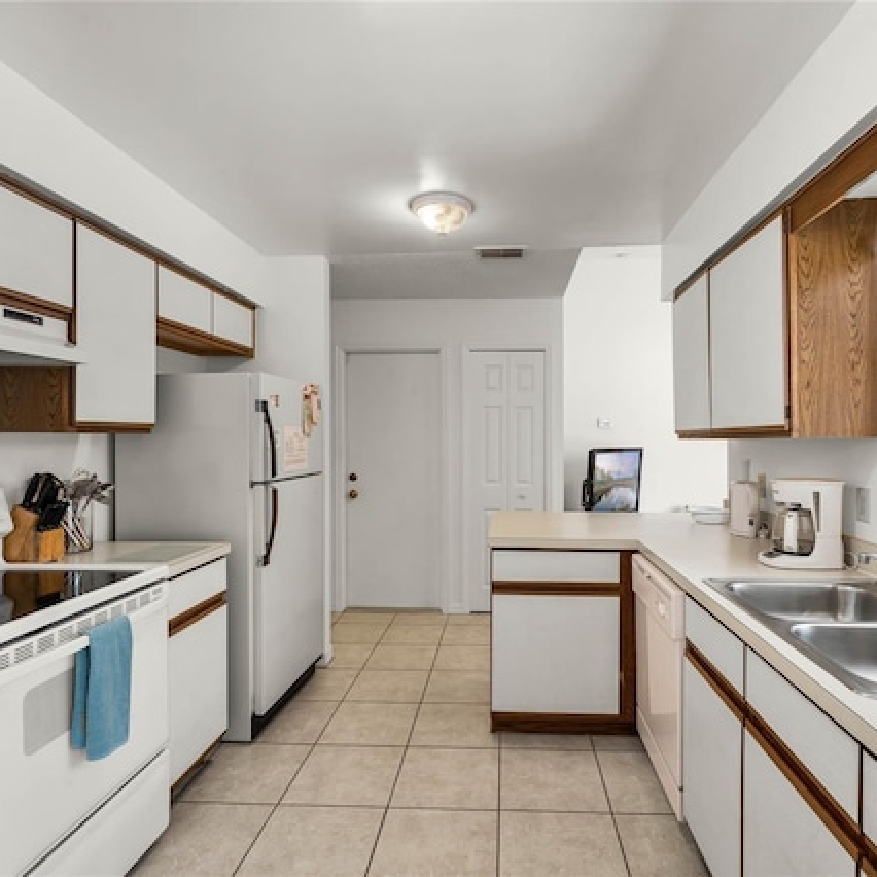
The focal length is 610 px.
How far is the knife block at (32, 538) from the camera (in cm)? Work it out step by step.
Edges: (3, 541), (65, 541)
Actual span ≈ 21.8 cm
Span in pixels = 65 - 3 = 62 px
Distance = focal length × actual span / span in pixels = 610 × 21.8 / 62 = 214.5 cm
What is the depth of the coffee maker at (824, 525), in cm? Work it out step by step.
Edges: (801, 478), (801, 569)
Actual span ≈ 29.8 cm
Span in pixels = 569 - 478 = 91 px
Distance = focal length × actual span / span in pixels = 610 × 29.8 / 91 = 199.8 cm
